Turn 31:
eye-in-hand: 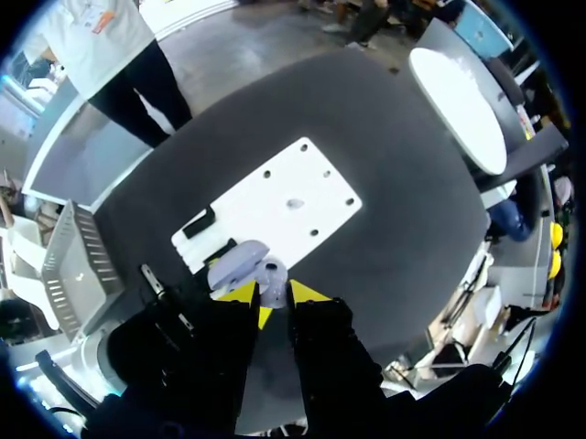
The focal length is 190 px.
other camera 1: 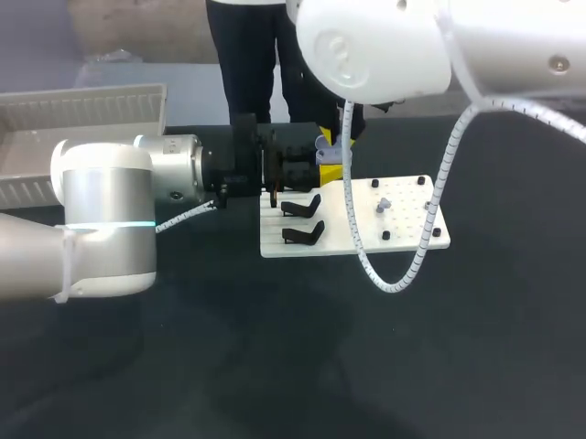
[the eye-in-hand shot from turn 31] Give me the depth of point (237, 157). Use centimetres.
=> Estimated at 32.4 centimeters.
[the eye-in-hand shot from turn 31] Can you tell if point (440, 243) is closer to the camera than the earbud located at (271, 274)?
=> no
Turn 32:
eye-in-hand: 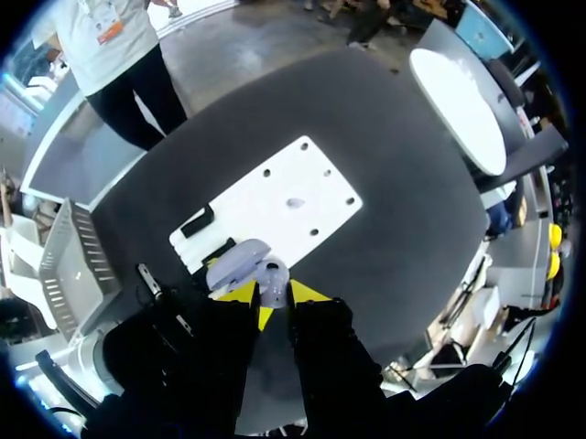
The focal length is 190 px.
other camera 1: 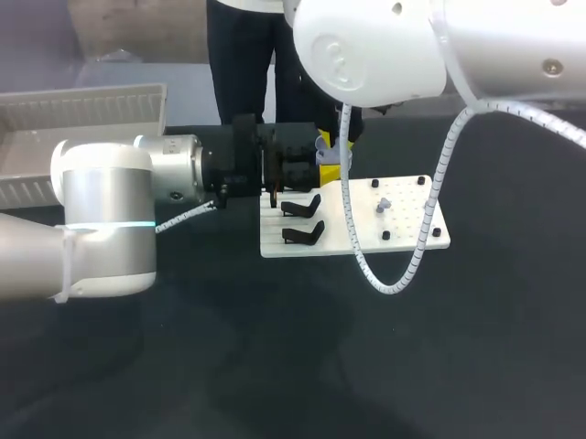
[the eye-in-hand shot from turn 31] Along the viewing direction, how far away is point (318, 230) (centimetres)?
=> Around 30.0 centimeters.
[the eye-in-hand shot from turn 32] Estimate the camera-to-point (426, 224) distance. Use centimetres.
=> It's roughly 30.8 centimeters from the lens.
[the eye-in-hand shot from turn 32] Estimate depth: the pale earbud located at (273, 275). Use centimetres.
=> 11.1 centimeters or so.
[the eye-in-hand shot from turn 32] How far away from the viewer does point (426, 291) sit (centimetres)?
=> It's 28.8 centimeters away.
